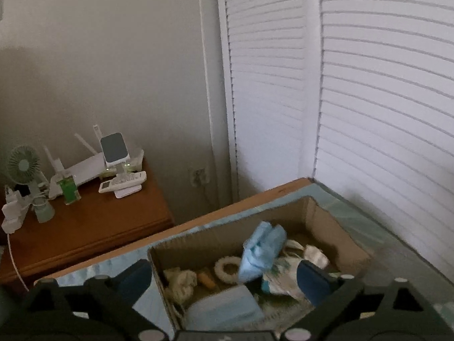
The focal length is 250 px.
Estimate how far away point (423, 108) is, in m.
0.24
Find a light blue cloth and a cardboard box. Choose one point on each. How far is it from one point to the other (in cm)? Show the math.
Light blue cloth: pixel (263, 245), depth ≈ 28.3 cm
Cardboard box: pixel (307, 224), depth ≈ 34.7 cm
Offset in the image plane ≈ 7.9 cm
Depth offset = 34.7 − 28.3 = 6.4 cm
Distance = √(offset in the image plane² + depth offset²) = √(7.9² + 6.4²) = 10.2 cm
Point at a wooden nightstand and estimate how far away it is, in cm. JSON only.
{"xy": [102, 222], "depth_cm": 52.7}
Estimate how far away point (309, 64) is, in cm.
40.1
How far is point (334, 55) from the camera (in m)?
0.34
